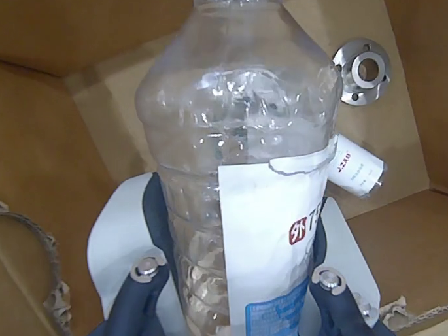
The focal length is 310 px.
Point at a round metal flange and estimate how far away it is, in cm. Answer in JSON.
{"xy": [360, 72], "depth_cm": 27.0}
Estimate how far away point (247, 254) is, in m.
0.096
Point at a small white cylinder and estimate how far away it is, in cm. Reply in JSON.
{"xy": [358, 172], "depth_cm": 26.2}
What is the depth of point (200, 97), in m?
0.080
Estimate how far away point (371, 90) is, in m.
0.274
